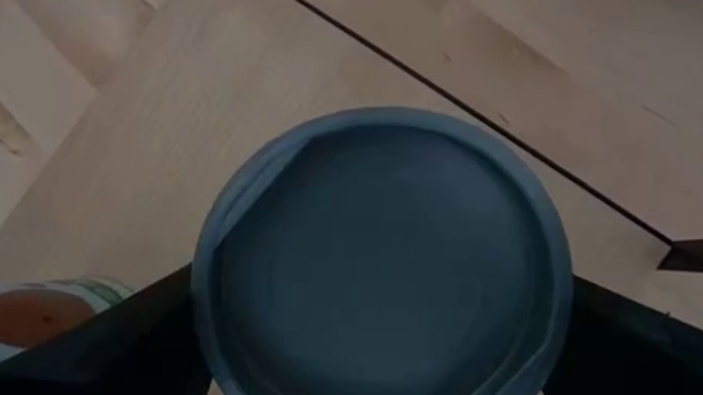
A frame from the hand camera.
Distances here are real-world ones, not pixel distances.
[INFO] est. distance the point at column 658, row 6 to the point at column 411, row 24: 10 cm
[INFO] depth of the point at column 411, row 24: 23 cm
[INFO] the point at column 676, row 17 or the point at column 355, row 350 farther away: The point at column 676, row 17
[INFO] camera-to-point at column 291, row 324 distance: 9 cm
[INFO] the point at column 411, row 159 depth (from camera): 9 cm
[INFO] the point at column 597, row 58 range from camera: 21 cm
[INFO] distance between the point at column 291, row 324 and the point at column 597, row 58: 19 cm
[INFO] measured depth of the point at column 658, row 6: 21 cm
